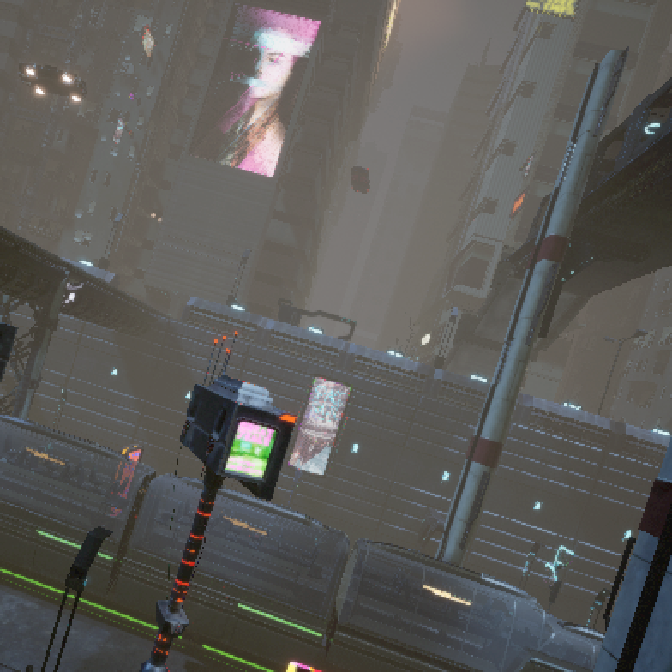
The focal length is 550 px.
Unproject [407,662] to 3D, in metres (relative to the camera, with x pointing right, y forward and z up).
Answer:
(2.46, 18.94, -11.67)

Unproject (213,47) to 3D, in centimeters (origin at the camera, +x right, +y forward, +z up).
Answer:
(-1157, 5178, 2589)

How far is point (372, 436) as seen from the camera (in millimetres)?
37111

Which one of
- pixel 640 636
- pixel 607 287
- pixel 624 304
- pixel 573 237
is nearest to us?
pixel 640 636

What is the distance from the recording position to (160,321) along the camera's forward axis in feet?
124

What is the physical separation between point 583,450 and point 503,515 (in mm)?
6533

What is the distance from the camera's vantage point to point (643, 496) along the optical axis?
3712 cm

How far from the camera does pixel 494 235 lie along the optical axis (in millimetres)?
59235

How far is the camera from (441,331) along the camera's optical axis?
2385 inches

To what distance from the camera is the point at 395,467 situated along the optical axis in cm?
3711

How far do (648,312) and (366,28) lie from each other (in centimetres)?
4108

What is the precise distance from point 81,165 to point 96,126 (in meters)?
5.54

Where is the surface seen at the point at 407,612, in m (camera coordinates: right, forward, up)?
(2.75, 21.53, -11.15)

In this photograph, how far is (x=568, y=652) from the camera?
21.2m

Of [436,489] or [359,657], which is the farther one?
[436,489]

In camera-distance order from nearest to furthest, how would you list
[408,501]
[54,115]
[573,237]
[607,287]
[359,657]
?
[359,657]
[573,237]
[607,287]
[408,501]
[54,115]

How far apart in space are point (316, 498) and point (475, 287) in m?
31.3

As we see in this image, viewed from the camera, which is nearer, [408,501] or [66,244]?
[408,501]

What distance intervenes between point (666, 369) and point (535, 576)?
2978 cm

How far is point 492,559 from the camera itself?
36.4m

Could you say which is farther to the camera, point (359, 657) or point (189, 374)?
point (189, 374)

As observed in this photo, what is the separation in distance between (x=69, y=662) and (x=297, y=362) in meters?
24.0

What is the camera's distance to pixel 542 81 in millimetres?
61161
